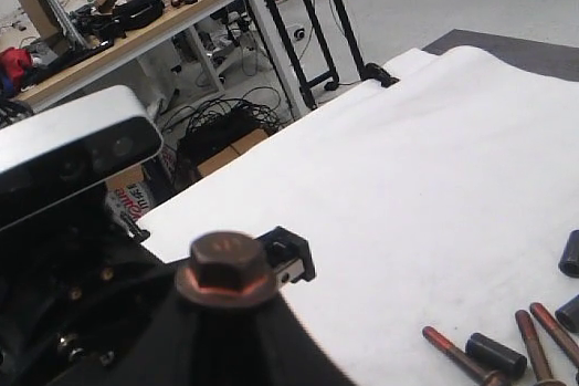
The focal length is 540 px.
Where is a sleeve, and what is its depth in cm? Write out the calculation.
Location: (496, 354)
Edges: (489, 367), (502, 344)
Size in the image = √((502 − 489)² + (367 − 344)²) = 26 px
Real size ≈ 1.8 cm
Depth = focal length × real size / size in the image = 540 × 1.8 / 26 = 37.4 cm
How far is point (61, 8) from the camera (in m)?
1.826
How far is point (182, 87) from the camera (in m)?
3.509
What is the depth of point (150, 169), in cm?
203.2
